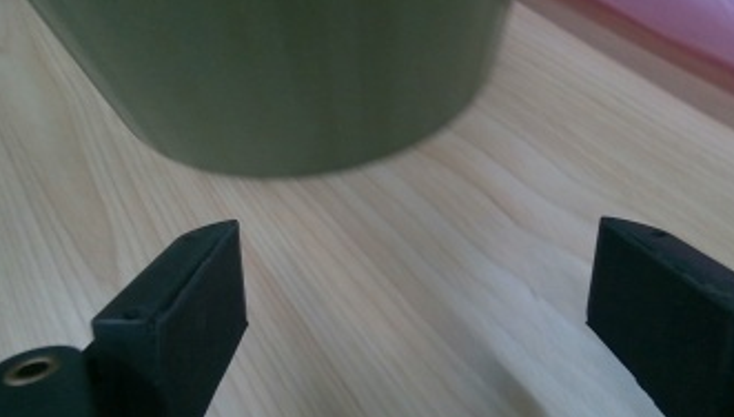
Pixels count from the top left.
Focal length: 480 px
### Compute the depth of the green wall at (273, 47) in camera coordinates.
Somewhere near 119mm.

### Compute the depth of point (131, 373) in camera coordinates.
Somewhere near 63mm.

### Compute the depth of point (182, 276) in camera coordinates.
Somewhere near 74mm.

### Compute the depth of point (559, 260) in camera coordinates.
Somewhere near 139mm.

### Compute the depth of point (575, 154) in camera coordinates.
Somewhere near 162mm.

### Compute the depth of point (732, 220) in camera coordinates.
Somewhere near 144mm.

